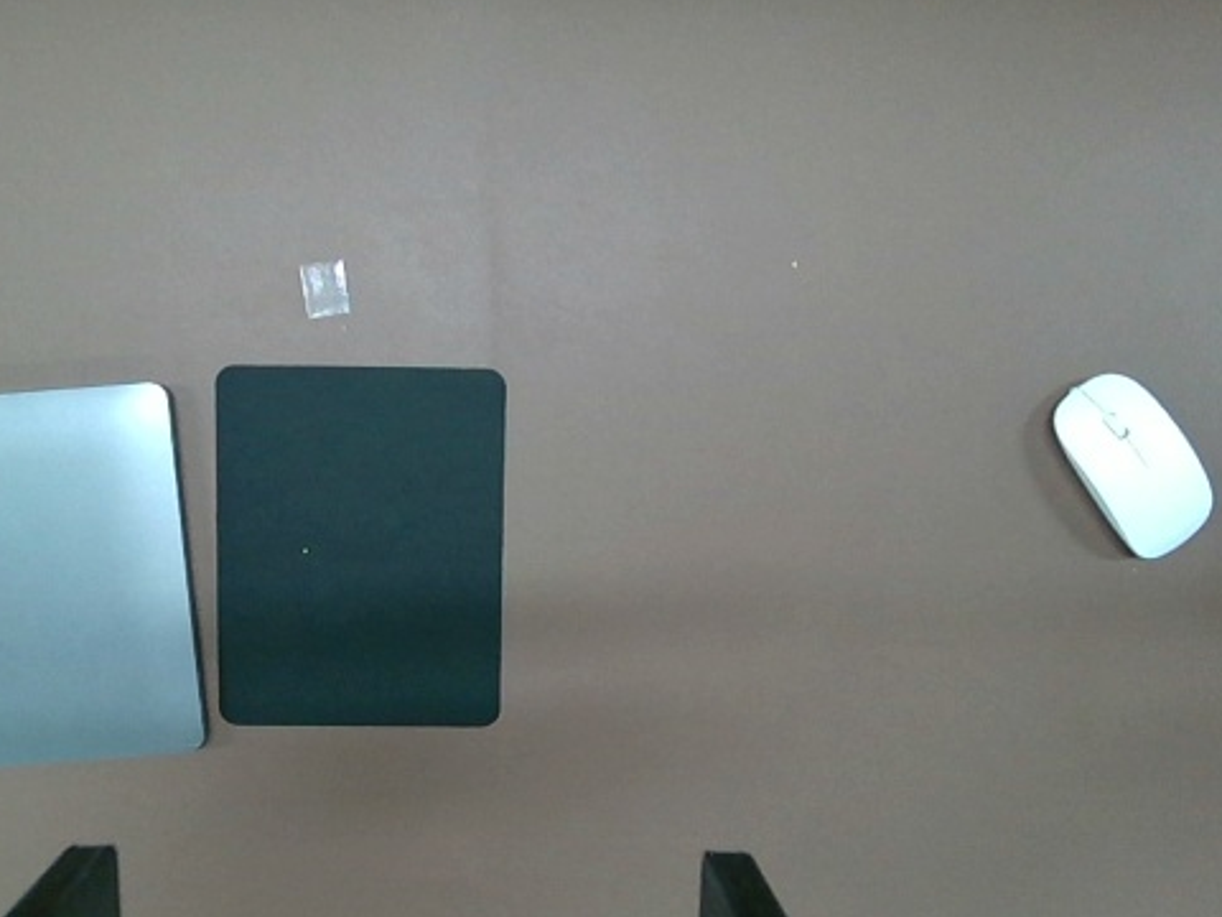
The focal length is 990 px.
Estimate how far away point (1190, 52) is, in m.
0.552
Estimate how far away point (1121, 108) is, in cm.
55.4
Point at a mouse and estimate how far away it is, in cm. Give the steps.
Location: (1131, 467)
Opposite edges: (1082, 382), (1188, 541)
Apparent span = √((1188 - 1082)² + (541 - 382)²) = 191 px
Physical span ≈ 11.4 cm
Depth = focal length · physical span / apparent span = 990 · 11.4 / 191 = 59.1 cm
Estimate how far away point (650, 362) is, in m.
0.561
